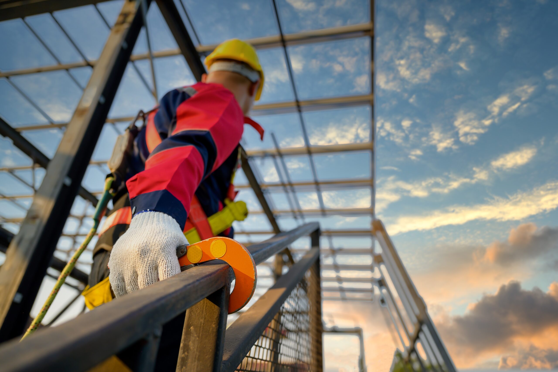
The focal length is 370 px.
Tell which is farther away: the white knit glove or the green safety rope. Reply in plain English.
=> The green safety rope sits farther back.
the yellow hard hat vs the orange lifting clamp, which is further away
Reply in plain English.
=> That would be the yellow hard hat.
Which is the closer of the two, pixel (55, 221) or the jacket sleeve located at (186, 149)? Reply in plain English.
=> The jacket sleeve located at (186, 149) is closer.
